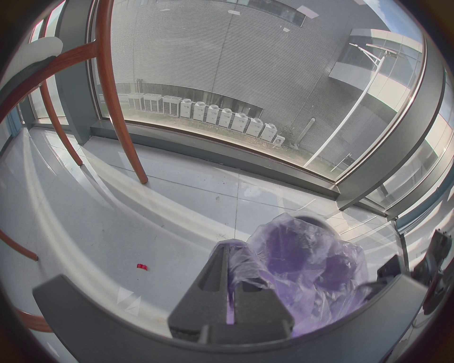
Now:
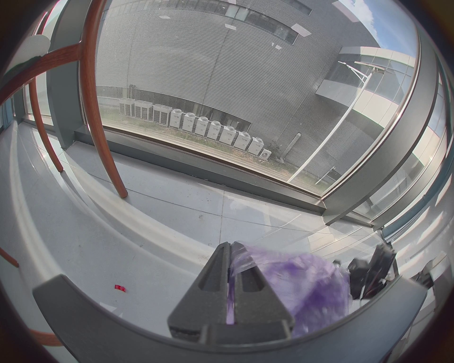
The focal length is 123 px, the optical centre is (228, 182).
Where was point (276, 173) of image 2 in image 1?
[290, 159]
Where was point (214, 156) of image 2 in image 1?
[228, 141]
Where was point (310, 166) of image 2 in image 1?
[324, 150]
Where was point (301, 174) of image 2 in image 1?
[316, 161]
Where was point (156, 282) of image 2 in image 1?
[176, 259]
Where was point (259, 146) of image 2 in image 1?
[273, 132]
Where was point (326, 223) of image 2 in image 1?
[340, 208]
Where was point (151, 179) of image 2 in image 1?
[169, 165]
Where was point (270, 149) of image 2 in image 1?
[283, 135]
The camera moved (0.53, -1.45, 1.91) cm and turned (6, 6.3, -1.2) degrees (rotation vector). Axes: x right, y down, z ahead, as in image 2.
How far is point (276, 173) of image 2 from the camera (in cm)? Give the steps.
In image 1: (290, 159)
Lens distortion: too large to triangulate
Estimated depth ~ 60.0 cm
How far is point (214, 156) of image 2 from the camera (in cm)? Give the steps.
In image 1: (228, 141)
Lens distortion: small
With the camera's turn undone = (228, 141) rotated by (-6, -6.3, 1.2) degrees = (215, 155)
Shift in x = 215 - 214 = 1 px, too small to triangulate
Estimated depth ~ 53.2 cm
